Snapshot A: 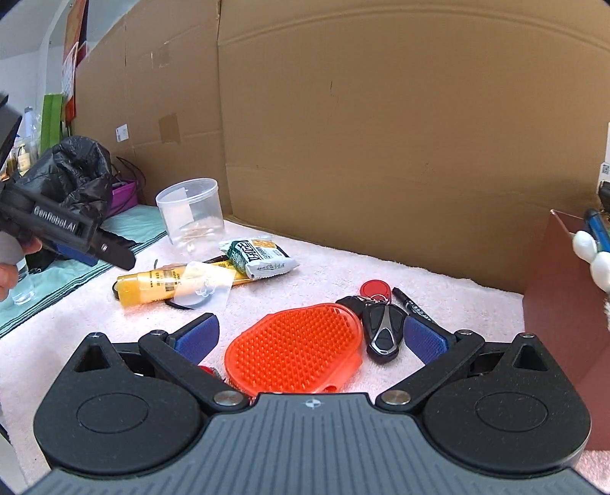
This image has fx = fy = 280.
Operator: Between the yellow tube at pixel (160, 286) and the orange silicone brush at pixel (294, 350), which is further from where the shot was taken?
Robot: yellow tube
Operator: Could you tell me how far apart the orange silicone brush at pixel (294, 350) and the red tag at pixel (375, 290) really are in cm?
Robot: 11.6
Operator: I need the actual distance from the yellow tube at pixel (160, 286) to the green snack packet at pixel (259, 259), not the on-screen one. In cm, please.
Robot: 10.9
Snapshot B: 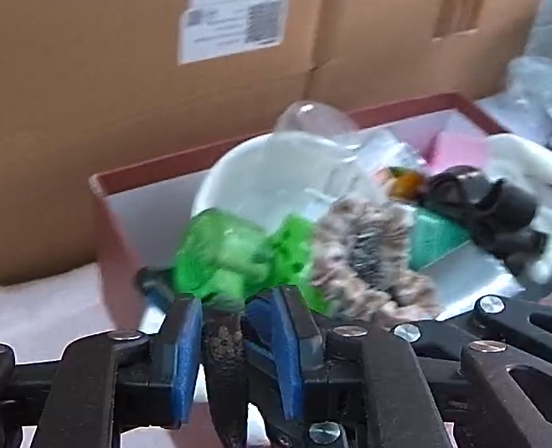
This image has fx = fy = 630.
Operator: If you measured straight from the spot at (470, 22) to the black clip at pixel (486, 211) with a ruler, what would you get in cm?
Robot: 27.5
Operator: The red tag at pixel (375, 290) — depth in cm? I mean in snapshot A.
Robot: 28.0
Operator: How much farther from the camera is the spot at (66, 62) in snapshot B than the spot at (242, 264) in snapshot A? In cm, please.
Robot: 4.8
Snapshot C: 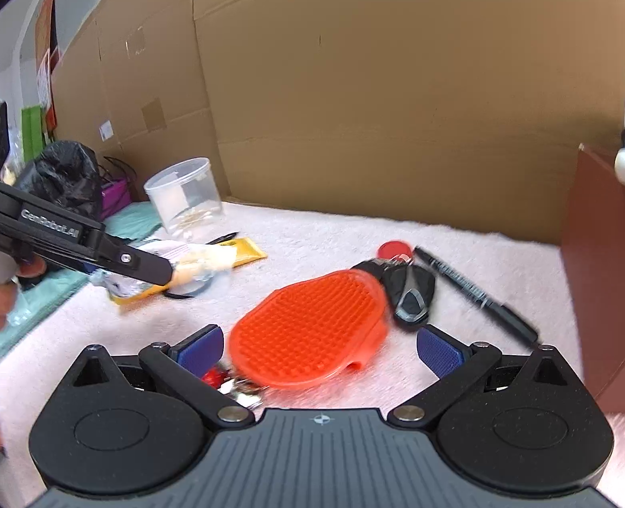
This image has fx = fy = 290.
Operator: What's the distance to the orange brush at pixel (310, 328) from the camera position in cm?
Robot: 18.3
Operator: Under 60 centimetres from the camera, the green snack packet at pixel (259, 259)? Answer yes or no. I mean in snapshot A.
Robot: yes
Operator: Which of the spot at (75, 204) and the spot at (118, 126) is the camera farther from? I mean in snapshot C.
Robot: spot at (118, 126)
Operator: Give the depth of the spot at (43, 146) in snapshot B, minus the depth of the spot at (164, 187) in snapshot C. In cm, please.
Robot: 5.8
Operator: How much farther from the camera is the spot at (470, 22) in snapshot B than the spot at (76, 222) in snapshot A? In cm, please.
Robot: 39.4
